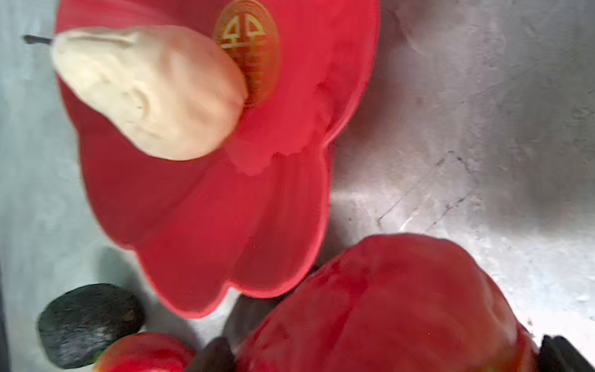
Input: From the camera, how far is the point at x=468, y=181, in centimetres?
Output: 16.1 cm.
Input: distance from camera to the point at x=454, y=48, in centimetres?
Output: 15.4 cm.
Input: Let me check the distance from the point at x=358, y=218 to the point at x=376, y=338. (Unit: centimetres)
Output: 13.8 cm.
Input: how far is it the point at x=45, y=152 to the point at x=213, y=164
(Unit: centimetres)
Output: 30.2 cm.
